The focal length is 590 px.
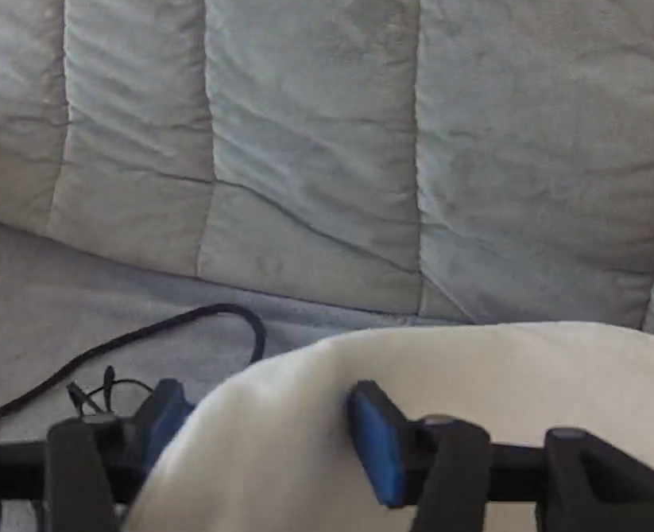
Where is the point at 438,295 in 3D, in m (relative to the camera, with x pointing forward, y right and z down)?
(0.345, 0.065, 0.017)

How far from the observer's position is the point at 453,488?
0.08 metres

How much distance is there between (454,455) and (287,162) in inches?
11.04

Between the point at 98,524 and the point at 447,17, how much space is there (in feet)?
0.94

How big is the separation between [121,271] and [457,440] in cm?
37.2

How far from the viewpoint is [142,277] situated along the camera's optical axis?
1.361ft

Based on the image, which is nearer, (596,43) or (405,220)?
(596,43)

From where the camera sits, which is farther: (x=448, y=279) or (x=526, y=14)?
(x=448, y=279)

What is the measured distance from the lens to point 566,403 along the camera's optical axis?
0.19 m

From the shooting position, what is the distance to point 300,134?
34.1 cm

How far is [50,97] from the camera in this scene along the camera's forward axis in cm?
42.8

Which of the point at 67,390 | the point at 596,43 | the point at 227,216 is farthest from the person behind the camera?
the point at 227,216

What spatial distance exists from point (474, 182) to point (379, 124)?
60 millimetres

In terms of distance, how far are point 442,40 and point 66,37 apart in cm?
29.1

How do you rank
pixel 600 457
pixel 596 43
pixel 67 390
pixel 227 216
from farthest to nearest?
pixel 227 216 > pixel 67 390 > pixel 596 43 > pixel 600 457

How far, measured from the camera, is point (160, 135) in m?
0.39

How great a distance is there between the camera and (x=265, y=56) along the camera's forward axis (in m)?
0.34

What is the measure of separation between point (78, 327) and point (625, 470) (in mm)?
360

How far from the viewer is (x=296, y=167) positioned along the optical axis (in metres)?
0.35

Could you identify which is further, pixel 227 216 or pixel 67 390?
pixel 227 216

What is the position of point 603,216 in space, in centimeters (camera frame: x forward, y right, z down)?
(27.8, 14.1, -2.4)

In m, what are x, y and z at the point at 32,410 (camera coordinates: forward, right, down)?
(0.307, -0.169, 0.086)

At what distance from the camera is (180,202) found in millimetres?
397
